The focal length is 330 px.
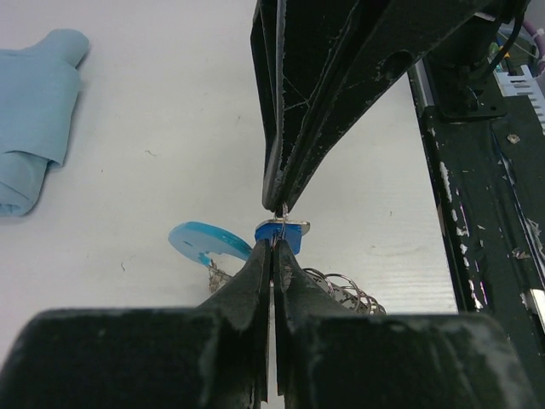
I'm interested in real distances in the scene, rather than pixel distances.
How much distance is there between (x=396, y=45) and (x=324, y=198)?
0.836 feet

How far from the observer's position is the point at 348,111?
10.2 centimetres

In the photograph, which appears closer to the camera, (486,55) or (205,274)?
(205,274)

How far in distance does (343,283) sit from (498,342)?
0.892 ft

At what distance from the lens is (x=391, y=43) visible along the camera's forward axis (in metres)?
0.084

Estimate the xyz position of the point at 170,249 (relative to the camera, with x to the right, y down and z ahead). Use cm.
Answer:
(-10.5, 4.4, 32.5)

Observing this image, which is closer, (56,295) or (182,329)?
(182,329)

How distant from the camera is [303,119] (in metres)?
0.106

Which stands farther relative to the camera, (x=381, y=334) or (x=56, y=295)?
(x=56, y=295)

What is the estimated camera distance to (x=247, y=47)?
0.456 metres

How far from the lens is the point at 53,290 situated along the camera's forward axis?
31.6 cm

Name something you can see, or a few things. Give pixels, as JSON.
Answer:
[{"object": "keyring", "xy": [205, 241]}]

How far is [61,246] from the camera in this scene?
33.7 cm

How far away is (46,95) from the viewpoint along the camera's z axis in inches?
15.04

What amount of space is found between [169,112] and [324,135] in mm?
348

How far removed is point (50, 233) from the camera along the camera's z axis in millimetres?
345

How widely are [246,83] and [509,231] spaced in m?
0.331

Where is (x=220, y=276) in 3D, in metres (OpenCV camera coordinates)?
(-0.052, 0.066, 0.303)
